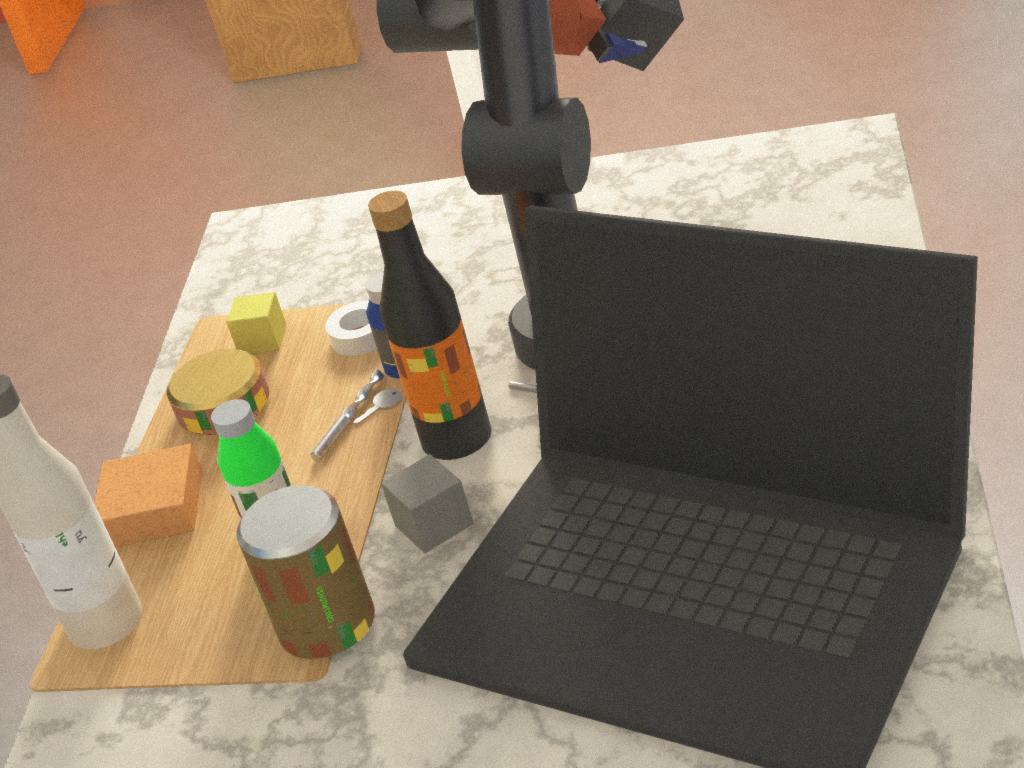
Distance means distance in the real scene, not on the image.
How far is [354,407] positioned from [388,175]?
7.394 ft

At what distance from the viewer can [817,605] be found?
45.51 inches

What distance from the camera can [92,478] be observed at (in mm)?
3007

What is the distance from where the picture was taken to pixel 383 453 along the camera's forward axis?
1.40 meters

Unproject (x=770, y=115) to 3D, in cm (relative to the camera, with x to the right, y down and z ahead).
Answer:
(53.6, -55.7, 351.7)

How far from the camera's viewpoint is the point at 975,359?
2.77 meters

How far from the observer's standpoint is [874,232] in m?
1.51

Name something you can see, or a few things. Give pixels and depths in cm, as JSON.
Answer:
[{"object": "block", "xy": [427, 503], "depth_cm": 127.5}, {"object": "key", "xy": [382, 403], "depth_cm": 145.0}]

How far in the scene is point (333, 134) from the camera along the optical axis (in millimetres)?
3849

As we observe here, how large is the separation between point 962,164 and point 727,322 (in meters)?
2.17

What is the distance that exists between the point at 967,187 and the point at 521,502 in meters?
2.09

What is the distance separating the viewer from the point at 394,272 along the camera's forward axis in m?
1.29

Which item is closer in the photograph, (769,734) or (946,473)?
(769,734)

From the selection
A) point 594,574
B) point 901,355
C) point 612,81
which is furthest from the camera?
point 612,81

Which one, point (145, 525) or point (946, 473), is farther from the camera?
point (145, 525)

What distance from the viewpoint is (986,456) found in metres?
2.58

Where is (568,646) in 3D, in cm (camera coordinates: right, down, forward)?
(3.9, 18.2, 117.3)

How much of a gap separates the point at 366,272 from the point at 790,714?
0.71 m
